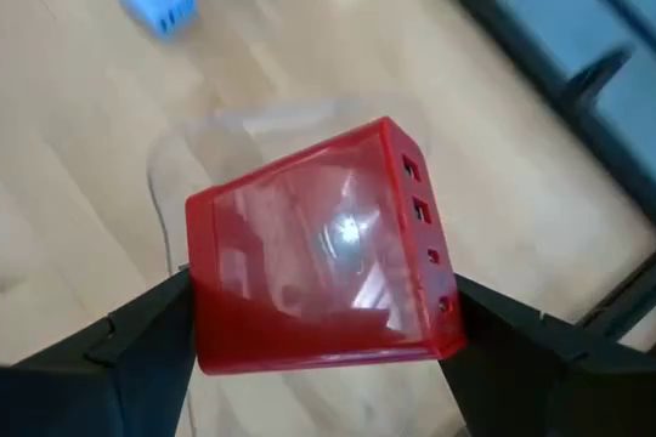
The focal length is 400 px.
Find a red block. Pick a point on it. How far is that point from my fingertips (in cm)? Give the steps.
Where the fingertips would meet: pixel (318, 283), depth ≈ 10.9 cm
Red block: pixel (323, 278), depth ≈ 7.9 cm
Forward = object depth - fingertip depth = 7.9 - 10.9 = -3.0 cm
Right of the fingertips ≈ -0.2 cm
Down from the fingertips ≈ -0.6 cm
Distance = √(forward² + right² + down²) = √((-3.0)² + (-0.2)² + (-0.6)²) = 3.1 cm
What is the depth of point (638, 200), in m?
0.350
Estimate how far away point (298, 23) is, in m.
0.363
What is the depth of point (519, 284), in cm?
33.8
